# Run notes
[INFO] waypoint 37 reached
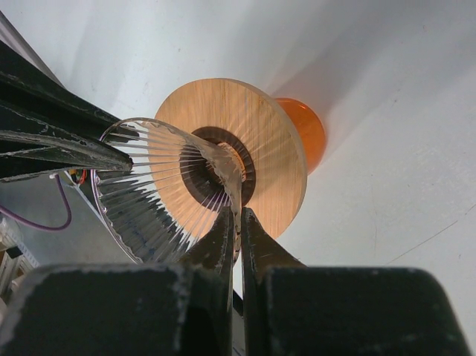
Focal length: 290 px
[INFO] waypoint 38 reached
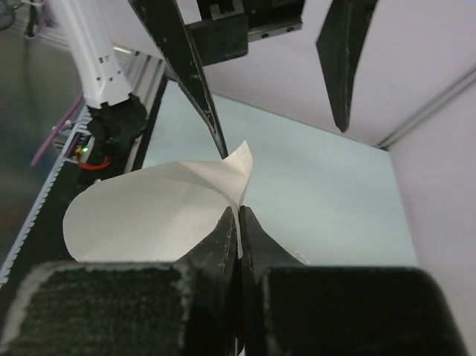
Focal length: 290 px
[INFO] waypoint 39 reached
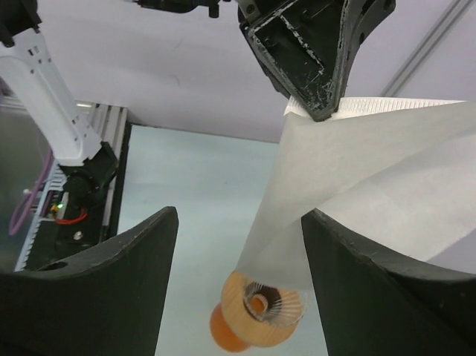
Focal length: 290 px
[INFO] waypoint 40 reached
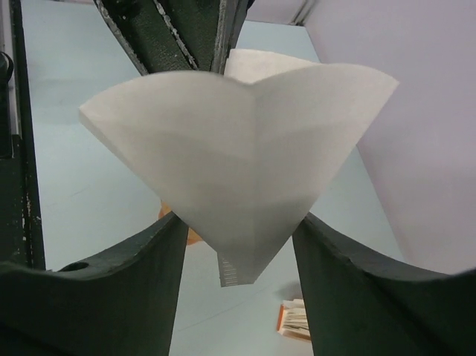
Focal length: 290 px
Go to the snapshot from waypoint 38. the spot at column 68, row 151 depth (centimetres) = 55.4
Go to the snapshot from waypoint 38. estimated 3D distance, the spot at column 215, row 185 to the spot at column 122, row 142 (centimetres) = 43.4
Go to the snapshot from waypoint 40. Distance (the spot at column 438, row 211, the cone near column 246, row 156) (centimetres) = 64.5
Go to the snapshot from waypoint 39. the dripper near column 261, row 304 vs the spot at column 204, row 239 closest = dripper near column 261, row 304
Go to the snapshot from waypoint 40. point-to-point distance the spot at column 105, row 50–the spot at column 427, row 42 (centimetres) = 64.9
